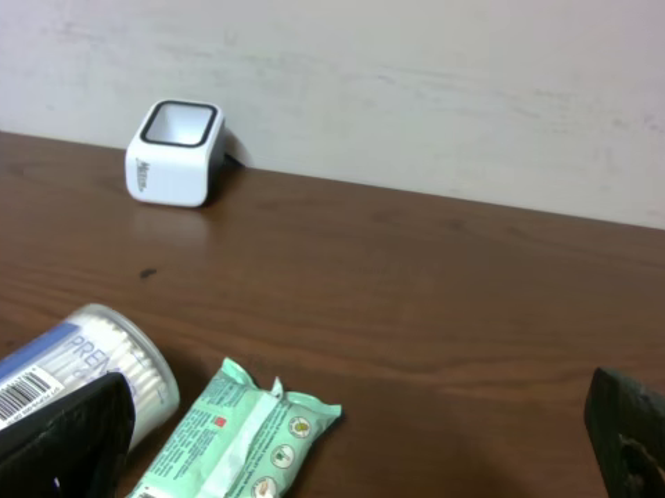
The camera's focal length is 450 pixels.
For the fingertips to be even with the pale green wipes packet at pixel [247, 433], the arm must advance 4 in.
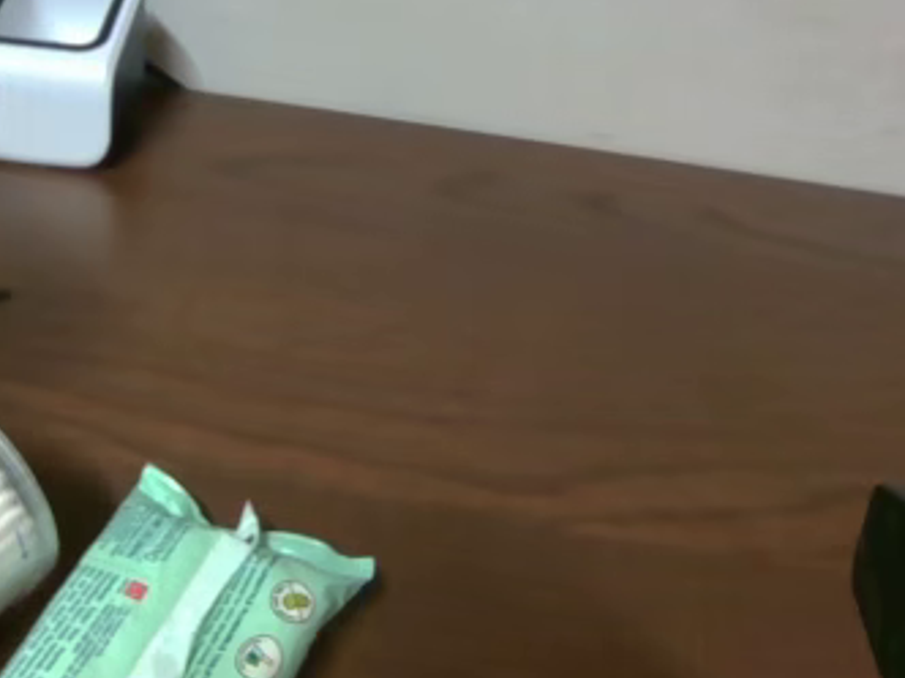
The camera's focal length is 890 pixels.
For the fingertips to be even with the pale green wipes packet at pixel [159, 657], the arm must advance 3 in.
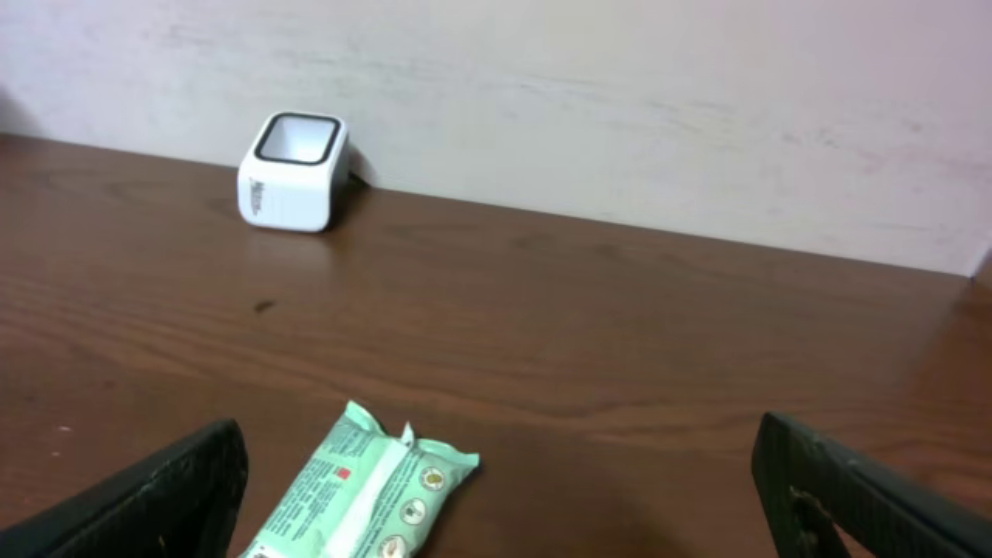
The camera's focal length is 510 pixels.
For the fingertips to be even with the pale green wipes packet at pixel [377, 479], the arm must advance 4 in.
